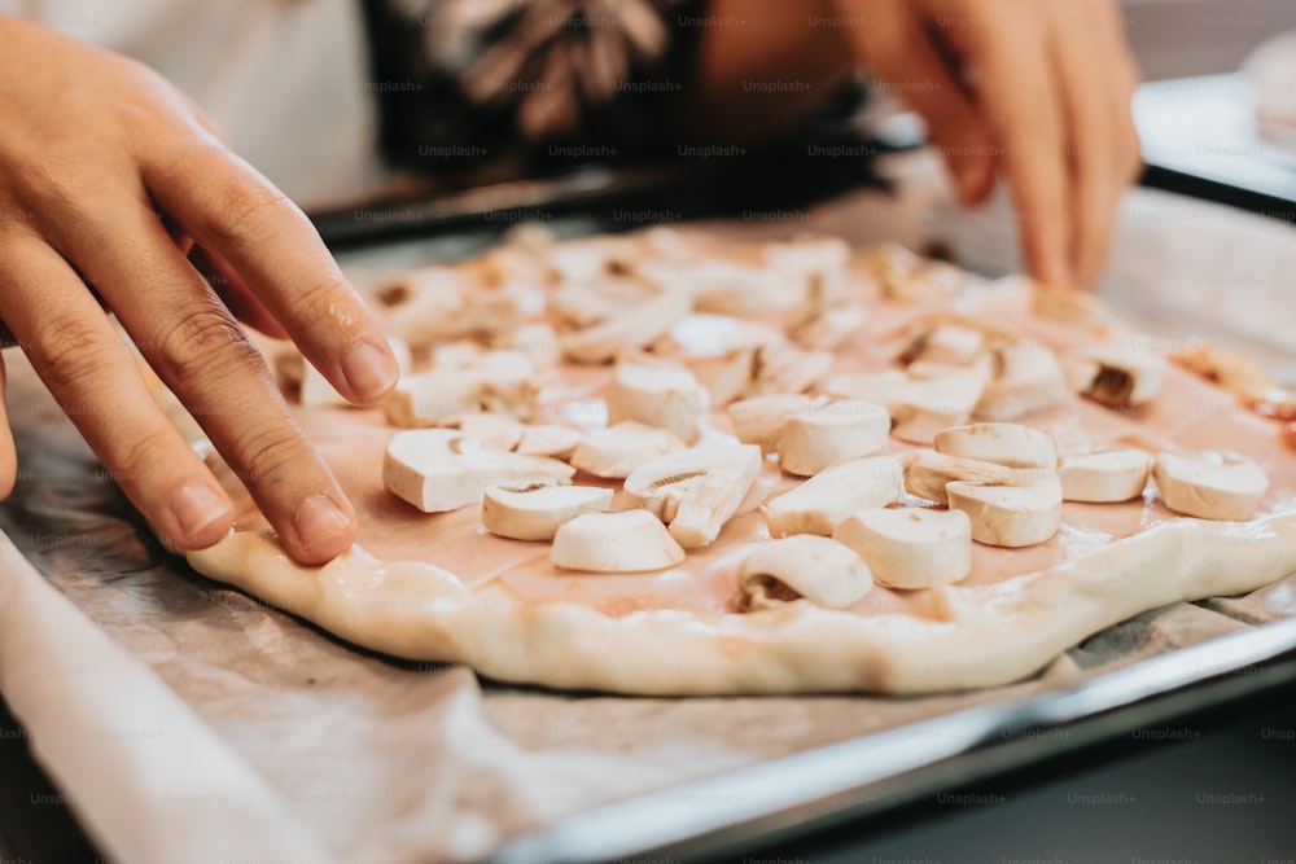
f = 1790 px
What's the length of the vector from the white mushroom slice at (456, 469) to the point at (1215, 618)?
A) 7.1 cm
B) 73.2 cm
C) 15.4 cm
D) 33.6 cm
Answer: C
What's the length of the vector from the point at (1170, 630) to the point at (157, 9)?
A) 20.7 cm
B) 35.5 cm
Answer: B
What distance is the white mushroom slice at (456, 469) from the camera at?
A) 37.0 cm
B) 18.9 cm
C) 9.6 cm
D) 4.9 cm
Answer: A
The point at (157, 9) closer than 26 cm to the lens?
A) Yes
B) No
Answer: B
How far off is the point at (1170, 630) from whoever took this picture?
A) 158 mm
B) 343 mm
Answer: B
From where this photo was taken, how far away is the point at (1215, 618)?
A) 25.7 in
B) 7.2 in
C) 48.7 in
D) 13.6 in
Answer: D
